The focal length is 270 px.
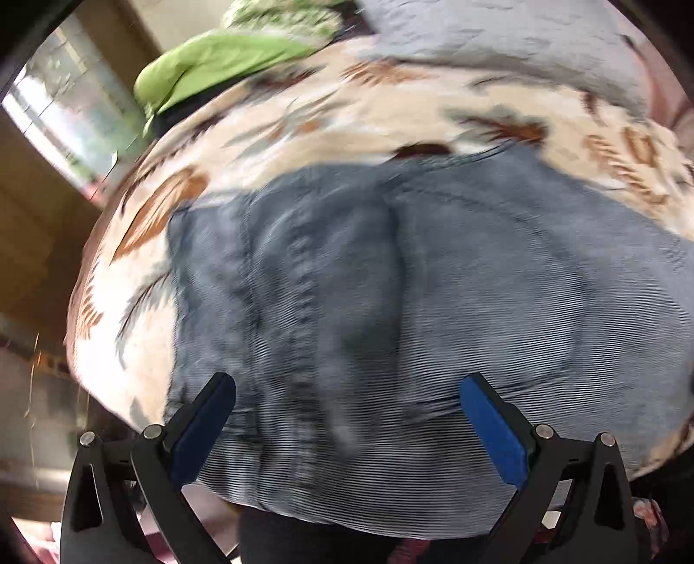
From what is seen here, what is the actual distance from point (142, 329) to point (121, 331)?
4.4cm

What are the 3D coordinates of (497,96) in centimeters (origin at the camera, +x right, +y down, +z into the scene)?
(20.7, -27.4, 23.9)

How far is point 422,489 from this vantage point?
0.093 metres

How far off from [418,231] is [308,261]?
55 mm

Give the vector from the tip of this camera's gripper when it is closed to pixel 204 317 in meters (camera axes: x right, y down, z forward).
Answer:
(-0.083, -0.023, 0.010)

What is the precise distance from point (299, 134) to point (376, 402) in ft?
0.882

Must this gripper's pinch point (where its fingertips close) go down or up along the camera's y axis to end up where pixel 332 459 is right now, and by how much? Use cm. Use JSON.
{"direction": "down", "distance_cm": 4.0}

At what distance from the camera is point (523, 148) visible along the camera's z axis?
0.150 metres

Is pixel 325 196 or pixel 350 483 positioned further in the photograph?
pixel 325 196

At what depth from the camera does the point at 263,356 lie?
0.125 metres

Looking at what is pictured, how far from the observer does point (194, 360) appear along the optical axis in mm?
136

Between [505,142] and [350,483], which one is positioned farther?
[505,142]

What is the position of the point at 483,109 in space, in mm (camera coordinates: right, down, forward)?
(166, -226, 227)

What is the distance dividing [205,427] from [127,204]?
1.285 ft

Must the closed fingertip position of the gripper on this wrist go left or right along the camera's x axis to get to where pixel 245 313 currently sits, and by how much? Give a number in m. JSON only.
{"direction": "left", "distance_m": 0.053}

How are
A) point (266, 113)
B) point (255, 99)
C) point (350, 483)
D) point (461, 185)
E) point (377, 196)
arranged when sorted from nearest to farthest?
point (350, 483) < point (377, 196) < point (461, 185) < point (266, 113) < point (255, 99)

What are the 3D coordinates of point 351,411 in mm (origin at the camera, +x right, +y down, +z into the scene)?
(3, 50, 110)

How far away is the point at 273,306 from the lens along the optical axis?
13.0cm

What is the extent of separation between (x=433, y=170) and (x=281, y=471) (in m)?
0.208

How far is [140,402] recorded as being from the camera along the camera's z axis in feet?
0.573

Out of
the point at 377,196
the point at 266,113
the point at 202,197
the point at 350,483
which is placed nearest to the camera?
the point at 350,483

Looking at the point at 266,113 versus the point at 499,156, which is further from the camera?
the point at 266,113

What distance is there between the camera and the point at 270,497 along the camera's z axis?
98 mm

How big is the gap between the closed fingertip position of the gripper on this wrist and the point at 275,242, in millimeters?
74

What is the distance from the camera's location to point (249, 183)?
21.9cm

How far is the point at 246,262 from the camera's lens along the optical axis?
13.8 cm

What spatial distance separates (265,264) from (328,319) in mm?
47
